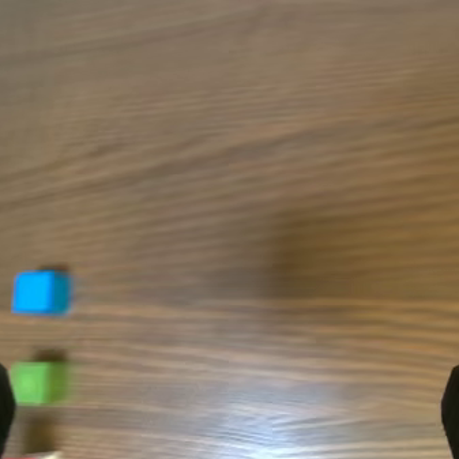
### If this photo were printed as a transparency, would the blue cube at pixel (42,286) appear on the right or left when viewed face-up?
Left

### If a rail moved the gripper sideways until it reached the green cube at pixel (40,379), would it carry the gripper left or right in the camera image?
Left

